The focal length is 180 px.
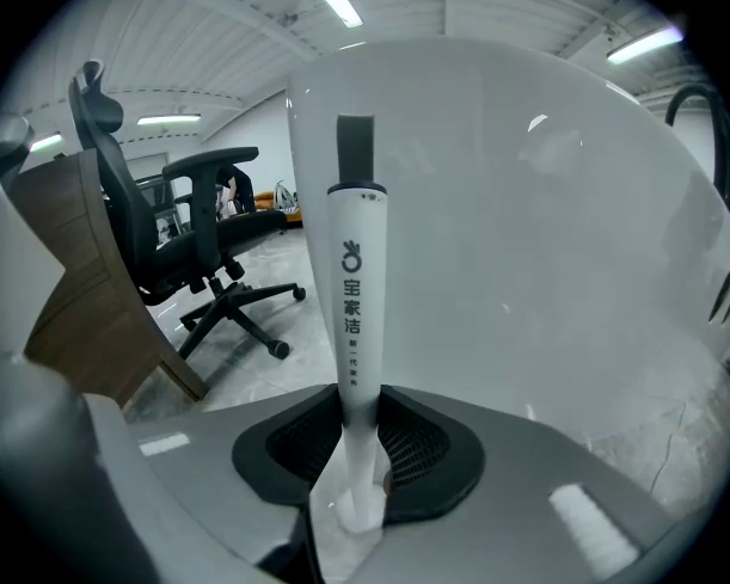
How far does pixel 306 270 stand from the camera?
119.4 centimetres

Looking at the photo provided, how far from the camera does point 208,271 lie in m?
0.38

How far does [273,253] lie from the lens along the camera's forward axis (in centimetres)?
166.1

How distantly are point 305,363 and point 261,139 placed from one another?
4.28 m

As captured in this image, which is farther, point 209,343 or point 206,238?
point 209,343

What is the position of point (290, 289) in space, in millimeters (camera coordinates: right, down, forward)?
(-348, -11, 804)

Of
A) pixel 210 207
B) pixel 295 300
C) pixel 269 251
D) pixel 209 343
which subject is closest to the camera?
pixel 210 207

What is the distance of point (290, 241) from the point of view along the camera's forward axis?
200.8 centimetres

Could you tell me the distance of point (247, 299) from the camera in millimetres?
658

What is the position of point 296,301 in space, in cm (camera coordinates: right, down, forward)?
(-33.9, 4.8, 85.7)

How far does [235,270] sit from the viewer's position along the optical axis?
604 millimetres

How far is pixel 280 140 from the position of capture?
2564mm

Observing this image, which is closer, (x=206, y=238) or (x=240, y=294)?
(x=206, y=238)

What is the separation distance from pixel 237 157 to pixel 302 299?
0.67 m

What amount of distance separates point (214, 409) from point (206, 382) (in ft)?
0.42

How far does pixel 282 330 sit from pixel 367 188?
28.39 inches

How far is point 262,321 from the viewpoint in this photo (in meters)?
0.73

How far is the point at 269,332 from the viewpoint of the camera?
667mm

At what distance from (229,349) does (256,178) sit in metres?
4.01

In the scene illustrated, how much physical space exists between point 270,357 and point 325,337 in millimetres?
208

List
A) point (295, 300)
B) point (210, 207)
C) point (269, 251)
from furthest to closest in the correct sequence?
1. point (269, 251)
2. point (295, 300)
3. point (210, 207)

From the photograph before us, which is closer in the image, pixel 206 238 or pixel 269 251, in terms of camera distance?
pixel 206 238

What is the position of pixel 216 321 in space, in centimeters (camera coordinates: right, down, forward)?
(-57.2, 11.5, 56.9)
